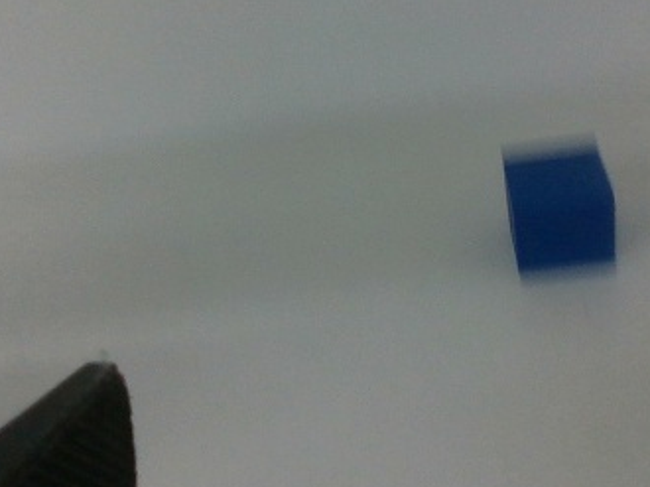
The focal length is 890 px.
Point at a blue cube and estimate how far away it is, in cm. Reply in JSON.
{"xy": [562, 221], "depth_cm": 44.3}
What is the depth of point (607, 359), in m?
0.408
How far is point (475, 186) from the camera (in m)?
0.530
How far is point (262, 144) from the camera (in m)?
0.614
